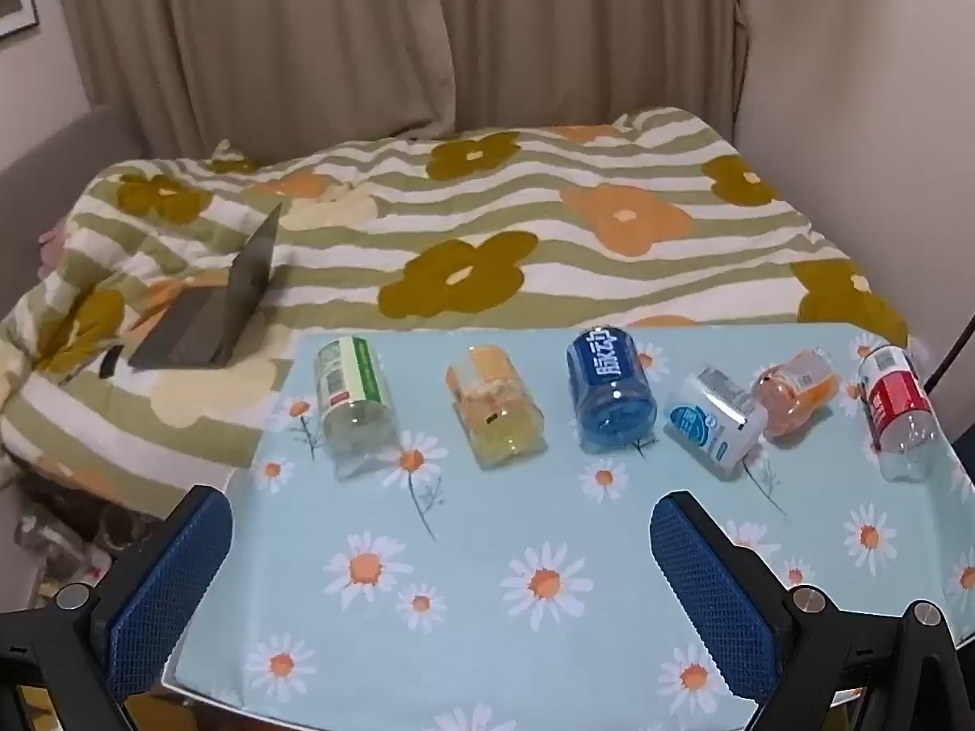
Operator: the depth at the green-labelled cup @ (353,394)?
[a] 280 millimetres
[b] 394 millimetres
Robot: b
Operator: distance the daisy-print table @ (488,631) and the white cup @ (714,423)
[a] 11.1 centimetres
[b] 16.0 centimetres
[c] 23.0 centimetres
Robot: c
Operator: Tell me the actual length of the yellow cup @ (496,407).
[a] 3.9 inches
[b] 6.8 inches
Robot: a
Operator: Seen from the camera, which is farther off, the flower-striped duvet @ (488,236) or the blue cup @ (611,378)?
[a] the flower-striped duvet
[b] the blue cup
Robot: a
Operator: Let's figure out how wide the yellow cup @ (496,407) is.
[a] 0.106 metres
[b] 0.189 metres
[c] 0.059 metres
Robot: c
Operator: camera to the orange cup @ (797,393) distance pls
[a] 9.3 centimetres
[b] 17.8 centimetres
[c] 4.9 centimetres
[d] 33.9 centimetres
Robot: d
